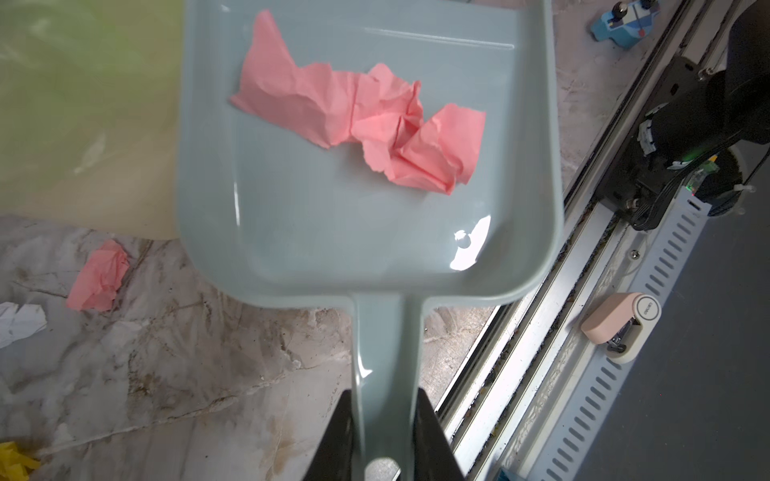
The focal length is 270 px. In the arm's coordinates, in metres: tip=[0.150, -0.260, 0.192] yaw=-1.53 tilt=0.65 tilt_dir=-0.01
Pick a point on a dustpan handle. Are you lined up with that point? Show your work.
Dustpan handle: at (389, 314)
Going straight down, the gripper lands at: (377, 410)
Gap right in the picture ≈ 0.002 m
Gap up in the picture ≈ 0.031 m
Picture right, in the arm's axes = (cos(yaw), sin(yaw)) = (cos(-1.53), sin(-1.53)) = (0.041, -0.999)
Picture up, in the arm's axes = (-sin(yaw), cos(yaw)) = (0.999, 0.041)
Move = gap right * picture right + gap up * picture up = 0.002 * (0.041, -0.999) + 0.031 * (0.999, 0.041) = (0.031, -0.001) m
New position = tip + move = (0.150, -0.260) + (0.031, -0.001) = (0.181, -0.261) m
Length of the move = sqrt(0.031^2 + (-0.001)^2) = 0.031 m
Lined up (within 0.02 m)? 0.031 >= 0.02, so no
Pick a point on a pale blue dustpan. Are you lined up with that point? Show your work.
Pale blue dustpan: at (300, 231)
Going straight down, the gripper lands at: (377, 410)
Gap right in the picture ≈ -0.029 m
Gap up in the picture ≈ 0.059 m
Picture right, in the arm's axes = (cos(yaw), sin(yaw)) = (cos(-1.53), sin(-1.53)) = (0.041, -0.999)
Picture up, in the arm's axes = (-sin(yaw), cos(yaw)) = (0.999, 0.041)
Move = gap right * picture right + gap up * picture up = -0.029 * (0.041, -0.999) + 0.059 * (0.999, 0.041) = (0.058, 0.031) m
New position = tip + move = (0.150, -0.260) + (0.058, 0.031) = (0.208, -0.229) m
Length of the move = sqrt(0.058^2 + 0.031^2) = 0.066 m
Lined up (within 0.02 m)? 0.066 >= 0.02, so no
